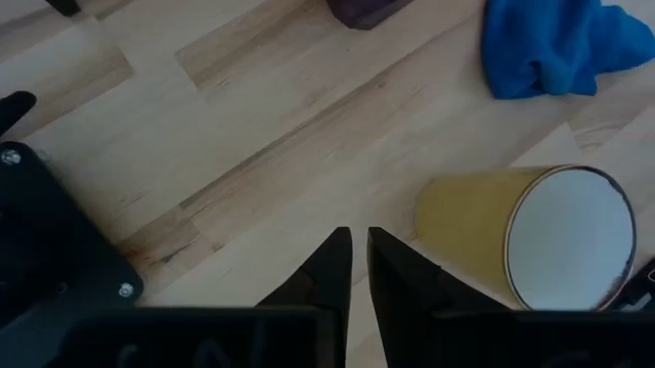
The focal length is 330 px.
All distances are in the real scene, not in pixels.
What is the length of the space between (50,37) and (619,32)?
1.521 feet

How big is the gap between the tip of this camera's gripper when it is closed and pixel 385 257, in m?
0.03

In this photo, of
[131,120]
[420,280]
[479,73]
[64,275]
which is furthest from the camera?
[479,73]

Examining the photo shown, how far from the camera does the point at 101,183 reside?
0.23m

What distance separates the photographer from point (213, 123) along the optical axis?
0.25 meters

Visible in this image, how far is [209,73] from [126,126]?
2.76 inches

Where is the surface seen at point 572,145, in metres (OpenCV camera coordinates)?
(0.246, -0.042, 0.332)

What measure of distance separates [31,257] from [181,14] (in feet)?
0.62

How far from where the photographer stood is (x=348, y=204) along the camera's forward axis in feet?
0.91

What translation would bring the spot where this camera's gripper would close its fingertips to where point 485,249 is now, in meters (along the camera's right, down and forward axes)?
(0.082, 0.018, 0.085)

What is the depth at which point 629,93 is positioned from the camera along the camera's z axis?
0.35 meters

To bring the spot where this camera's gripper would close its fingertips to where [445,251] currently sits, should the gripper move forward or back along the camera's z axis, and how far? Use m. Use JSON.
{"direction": "forward", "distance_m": 0.137}

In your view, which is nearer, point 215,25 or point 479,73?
point 215,25

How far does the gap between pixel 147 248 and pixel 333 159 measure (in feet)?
0.51

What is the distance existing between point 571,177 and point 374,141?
14.1 cm

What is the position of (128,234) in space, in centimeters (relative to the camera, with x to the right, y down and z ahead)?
(-14.6, 3.5, 23.9)

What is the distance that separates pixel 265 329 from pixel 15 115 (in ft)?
0.79

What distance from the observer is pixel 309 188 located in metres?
0.27

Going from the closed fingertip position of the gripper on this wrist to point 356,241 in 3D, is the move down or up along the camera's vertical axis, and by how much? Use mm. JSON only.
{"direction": "down", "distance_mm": 27}

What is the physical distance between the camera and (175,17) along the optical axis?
238 millimetres

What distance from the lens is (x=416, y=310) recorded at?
62 millimetres

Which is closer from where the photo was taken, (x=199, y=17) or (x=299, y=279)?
(x=299, y=279)

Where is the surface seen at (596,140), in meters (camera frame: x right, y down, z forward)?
(0.276, -0.048, 0.339)

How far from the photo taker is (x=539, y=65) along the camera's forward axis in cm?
26.6

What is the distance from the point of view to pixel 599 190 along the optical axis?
0.19 meters

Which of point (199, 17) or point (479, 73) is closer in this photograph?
point (199, 17)

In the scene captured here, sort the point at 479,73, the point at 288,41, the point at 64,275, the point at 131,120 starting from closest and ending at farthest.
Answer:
the point at 64,275 < the point at 131,120 < the point at 288,41 < the point at 479,73
